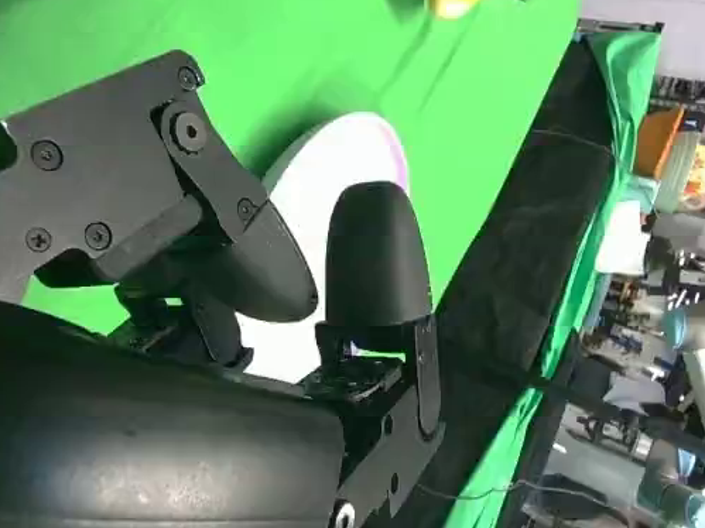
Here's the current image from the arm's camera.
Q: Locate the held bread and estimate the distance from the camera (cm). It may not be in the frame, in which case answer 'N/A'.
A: N/A
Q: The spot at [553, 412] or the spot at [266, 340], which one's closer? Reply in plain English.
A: Between the spot at [266, 340] and the spot at [553, 412], the one more in the foreground is the spot at [266, 340].
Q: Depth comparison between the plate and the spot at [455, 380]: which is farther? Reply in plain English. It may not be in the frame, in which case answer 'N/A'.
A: From the camera's viewpoint, the farther of the plate and the spot at [455, 380] is the spot at [455, 380].
